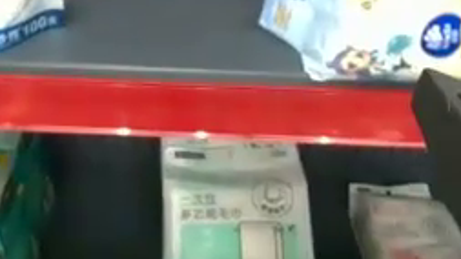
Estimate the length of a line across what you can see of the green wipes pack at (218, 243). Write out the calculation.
True size ≈ 16.9 cm
Edge pixels: (166, 245), (310, 241)
Size in pixels = √((310 - 166)² + (245 - 241)²) = 144 px
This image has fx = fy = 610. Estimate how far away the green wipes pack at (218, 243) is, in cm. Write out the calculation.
Distance from the camera = focal length × true size / size in pixels = 610 × 16.9 / 144 = 71.6 cm
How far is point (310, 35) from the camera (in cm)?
41.8
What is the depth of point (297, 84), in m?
0.418
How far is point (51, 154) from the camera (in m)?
0.887
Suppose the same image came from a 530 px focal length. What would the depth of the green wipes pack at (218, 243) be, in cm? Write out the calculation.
Distance from the camera = focal length × true size / size in pixels = 530 × 16.9 / 144 = 62.2 cm
